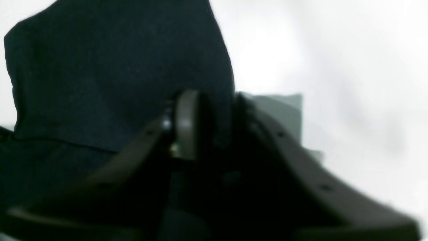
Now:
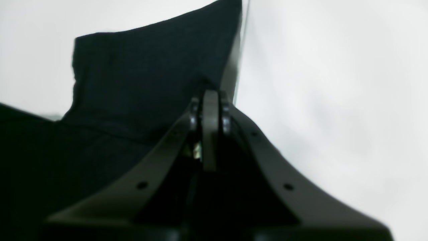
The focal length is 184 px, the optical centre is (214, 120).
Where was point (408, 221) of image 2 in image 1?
[421, 216]
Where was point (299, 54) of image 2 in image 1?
[279, 9]
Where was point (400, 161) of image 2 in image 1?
[418, 146]
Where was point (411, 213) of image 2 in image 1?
[426, 207]
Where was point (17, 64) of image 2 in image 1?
out of view
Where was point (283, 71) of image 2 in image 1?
[259, 37]
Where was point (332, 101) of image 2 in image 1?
[328, 73]
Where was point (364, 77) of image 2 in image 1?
[375, 33]
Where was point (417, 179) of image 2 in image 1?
out of view
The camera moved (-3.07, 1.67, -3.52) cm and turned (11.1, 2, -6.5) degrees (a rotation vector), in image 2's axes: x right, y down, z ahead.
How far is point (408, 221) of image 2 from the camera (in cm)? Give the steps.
In image 1: (421, 216)
Lens distortion: too large to triangulate
Estimated depth ≈ 13.2 cm
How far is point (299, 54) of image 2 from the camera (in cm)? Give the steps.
In image 1: (279, 9)
Lens distortion: small
Without the rotation = (279, 9) rotated by (-11.1, -2, 6.5) degrees = (276, 61)
Parallax in x = 276 − 299 = -23 px
Pixels from centre = 276 − 214 = 62 px
Depth = (focal length × move right − pixels from centre × move ahead) ÷ parallax = (184 × (-3.07) − 62 × (-3.52)) ÷ (-23) = (-564.88 − (-218.24)) ÷ (-23) = -346.64 ÷ (-23) = 15.1 cm
